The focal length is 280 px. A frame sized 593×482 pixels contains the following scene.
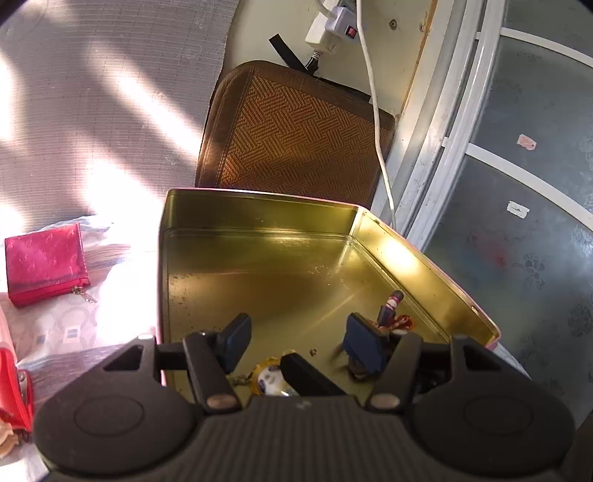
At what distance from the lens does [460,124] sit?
0.39 metres

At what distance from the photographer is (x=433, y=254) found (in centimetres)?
49.0

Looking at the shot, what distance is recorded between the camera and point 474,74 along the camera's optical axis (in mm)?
342

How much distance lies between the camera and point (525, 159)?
0.32 meters

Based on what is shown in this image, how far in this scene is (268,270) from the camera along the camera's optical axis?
33.0 cm

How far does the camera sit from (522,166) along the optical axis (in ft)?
1.06

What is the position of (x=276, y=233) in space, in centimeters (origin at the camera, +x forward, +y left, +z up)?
(39.9, 3.9, 3.1)

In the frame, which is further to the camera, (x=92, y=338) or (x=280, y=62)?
(x=280, y=62)

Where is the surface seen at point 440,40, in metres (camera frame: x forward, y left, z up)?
(0.372, -0.271, 0.424)

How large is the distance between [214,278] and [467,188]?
0.43 meters

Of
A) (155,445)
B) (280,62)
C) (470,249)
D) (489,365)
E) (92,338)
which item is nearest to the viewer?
(155,445)

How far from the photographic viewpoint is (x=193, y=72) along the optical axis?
0.858 ft

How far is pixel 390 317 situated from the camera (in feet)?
0.81

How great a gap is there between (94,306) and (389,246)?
37.0cm

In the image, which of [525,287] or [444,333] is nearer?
[444,333]

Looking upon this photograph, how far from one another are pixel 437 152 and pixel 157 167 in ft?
1.59

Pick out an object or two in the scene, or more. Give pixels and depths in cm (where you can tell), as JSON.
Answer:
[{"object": "yellow-and-white keychain charm", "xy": [268, 377]}, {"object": "black key fob", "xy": [307, 375]}, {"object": "brown woven mat", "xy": [296, 136], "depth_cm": 37.3}, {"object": "red zip wallet", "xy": [46, 263]}, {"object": "gold metal tin", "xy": [259, 255], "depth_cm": 34.9}, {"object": "white power strip", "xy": [329, 27], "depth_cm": 26.0}]

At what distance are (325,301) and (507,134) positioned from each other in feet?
1.32
